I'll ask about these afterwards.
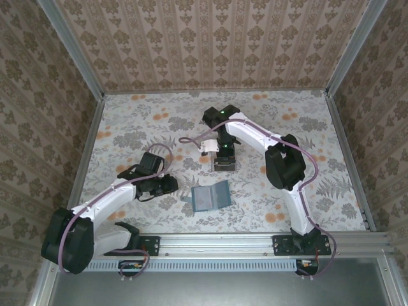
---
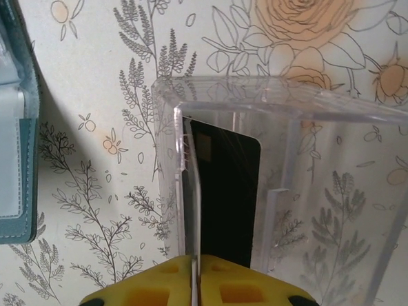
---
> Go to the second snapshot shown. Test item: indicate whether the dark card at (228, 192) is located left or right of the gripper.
To grasp the dark card at (228, 192), the jaws have to slide right.
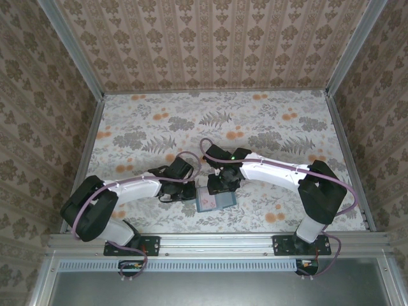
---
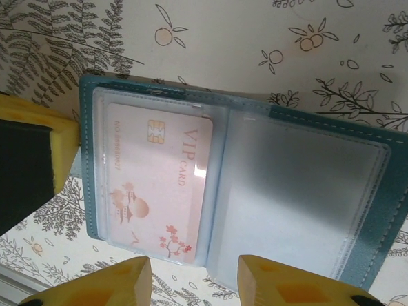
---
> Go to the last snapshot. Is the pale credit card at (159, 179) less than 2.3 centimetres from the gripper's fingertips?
No
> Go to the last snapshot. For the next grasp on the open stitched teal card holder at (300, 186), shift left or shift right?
With the gripper as reference, the open stitched teal card holder at (300, 186) sits to the right.
